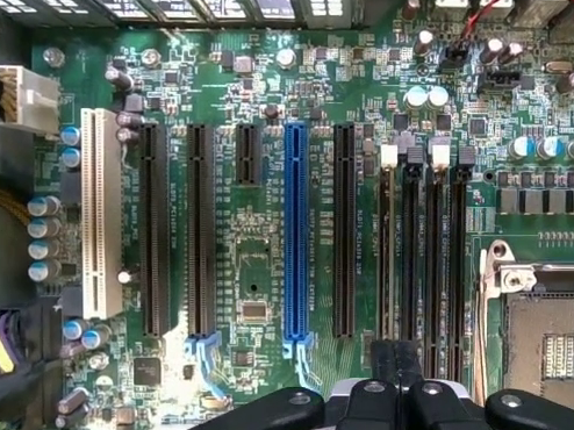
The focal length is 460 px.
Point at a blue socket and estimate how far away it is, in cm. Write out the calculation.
Pixel: (295, 238)
Opposite edges: (296, 122), (296, 343)
Size in the image = 343 − 122 = 221 px
Actual size ≈ 9.3 cm
Distance = focal length × actual size / size in the image = 460 × 9.3 / 221 = 19.4 cm
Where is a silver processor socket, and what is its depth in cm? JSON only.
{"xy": [564, 342], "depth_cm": 19.9}
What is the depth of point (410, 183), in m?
0.191
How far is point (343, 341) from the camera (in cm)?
19.9
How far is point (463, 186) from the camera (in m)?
0.193
